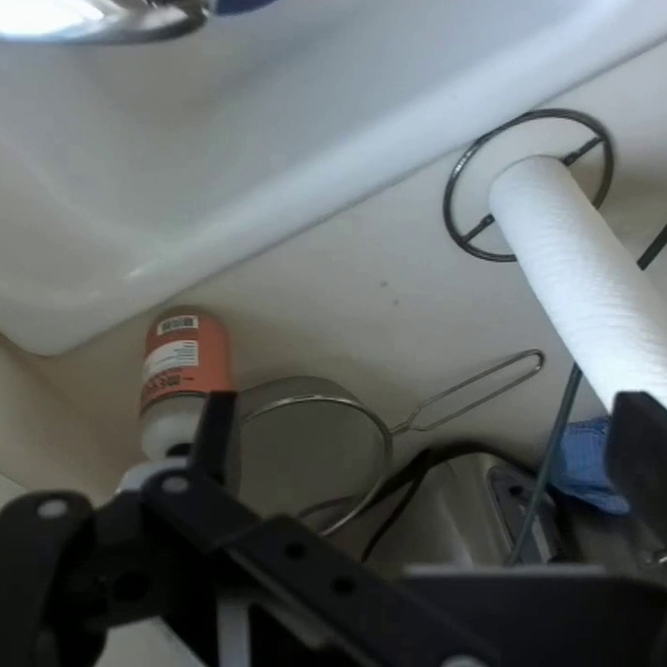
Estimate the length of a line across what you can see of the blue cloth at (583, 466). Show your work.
Actual size ≈ 9.2 cm
Opposite edges: (574, 423), (592, 505)
Size in the image = √((592 − 574)² + (505 − 423)²) = 84 px
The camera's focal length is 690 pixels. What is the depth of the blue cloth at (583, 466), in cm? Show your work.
Distance from the camera = focal length × actual size ÷ size in the image = 690 × 9.2 ÷ 84 = 75.6 cm
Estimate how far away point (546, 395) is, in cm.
66.8
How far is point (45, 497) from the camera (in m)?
0.108
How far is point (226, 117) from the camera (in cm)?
50.7
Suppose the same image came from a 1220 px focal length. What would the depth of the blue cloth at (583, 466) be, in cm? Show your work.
Distance from the camera = focal length × actual size ÷ size in the image = 1220 × 9.2 ÷ 84 = 133.6 cm
